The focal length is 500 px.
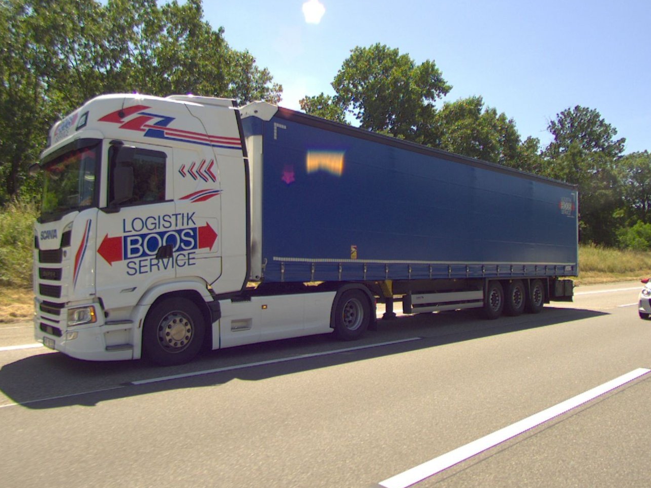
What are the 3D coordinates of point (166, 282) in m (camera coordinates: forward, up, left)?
(6.96, -0.52, 2.24)

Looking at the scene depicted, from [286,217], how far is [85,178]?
3.41 meters

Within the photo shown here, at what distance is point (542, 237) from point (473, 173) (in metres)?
4.09

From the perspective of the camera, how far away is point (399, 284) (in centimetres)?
1121

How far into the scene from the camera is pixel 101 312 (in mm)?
6869

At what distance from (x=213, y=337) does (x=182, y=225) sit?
1668mm

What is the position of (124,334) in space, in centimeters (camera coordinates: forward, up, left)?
(659, -117, 273)

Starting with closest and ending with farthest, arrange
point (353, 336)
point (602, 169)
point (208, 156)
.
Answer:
point (208, 156)
point (353, 336)
point (602, 169)

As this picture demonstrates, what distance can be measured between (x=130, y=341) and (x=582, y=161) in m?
65.7

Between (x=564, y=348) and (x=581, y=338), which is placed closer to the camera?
(x=564, y=348)

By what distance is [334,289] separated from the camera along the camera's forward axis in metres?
9.25

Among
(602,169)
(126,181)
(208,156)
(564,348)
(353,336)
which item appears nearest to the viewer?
(126,181)

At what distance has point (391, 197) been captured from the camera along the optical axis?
1052 centimetres

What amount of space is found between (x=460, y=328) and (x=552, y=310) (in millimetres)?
5840

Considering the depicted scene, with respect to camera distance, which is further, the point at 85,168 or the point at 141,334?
the point at 85,168

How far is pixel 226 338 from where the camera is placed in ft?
26.6

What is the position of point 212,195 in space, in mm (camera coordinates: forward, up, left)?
(7567, 703, 1715)

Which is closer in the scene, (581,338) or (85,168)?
(85,168)

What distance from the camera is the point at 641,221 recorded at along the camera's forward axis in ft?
274

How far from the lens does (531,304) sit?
15.5m

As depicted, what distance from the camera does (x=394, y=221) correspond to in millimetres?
10532

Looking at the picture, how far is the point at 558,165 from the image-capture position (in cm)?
6198

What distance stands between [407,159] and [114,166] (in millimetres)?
6029
